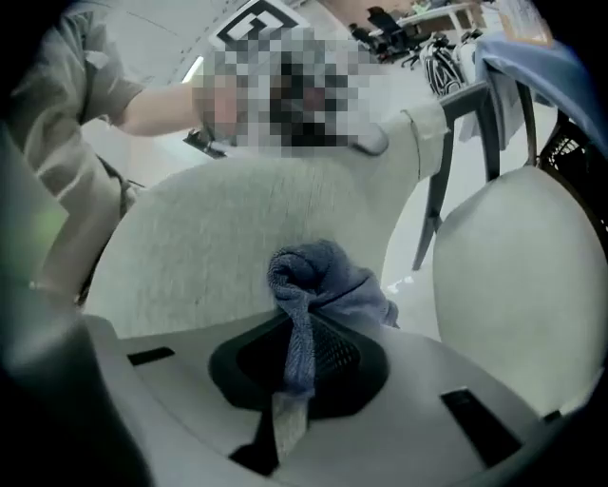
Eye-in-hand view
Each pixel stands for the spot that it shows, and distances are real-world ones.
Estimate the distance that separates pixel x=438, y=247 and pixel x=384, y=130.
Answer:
About 23.5 cm
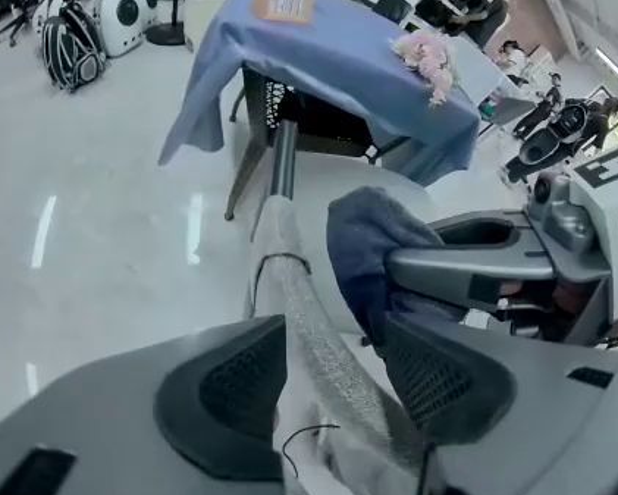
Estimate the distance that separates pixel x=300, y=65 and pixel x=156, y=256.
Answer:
About 73.9 cm
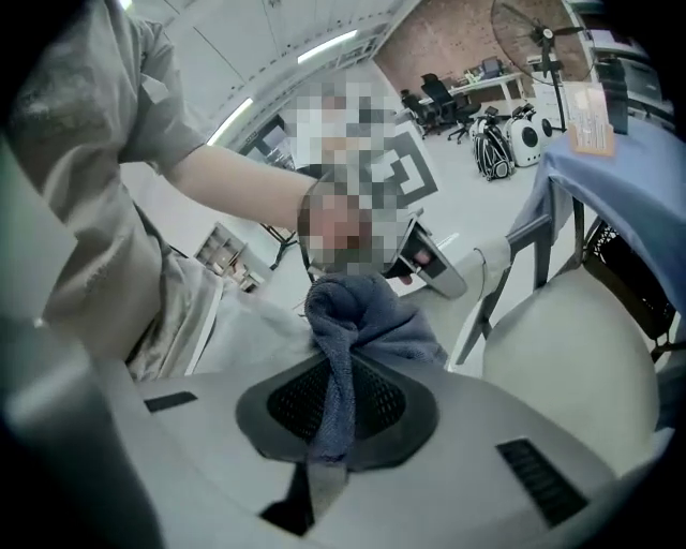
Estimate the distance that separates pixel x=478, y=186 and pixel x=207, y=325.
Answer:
About 191.9 cm
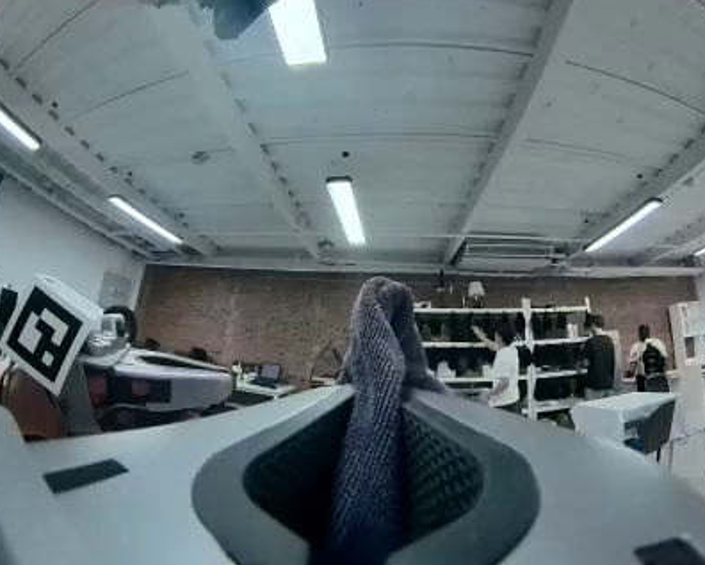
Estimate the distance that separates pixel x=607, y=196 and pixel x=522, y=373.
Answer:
About 239.3 cm
